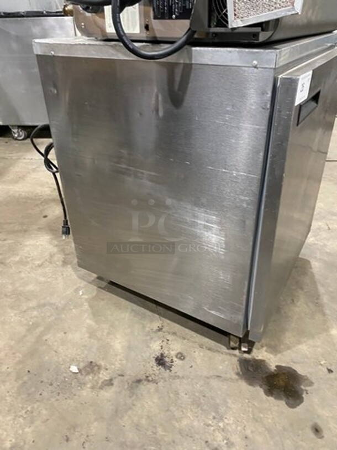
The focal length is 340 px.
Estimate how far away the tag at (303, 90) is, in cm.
65.9
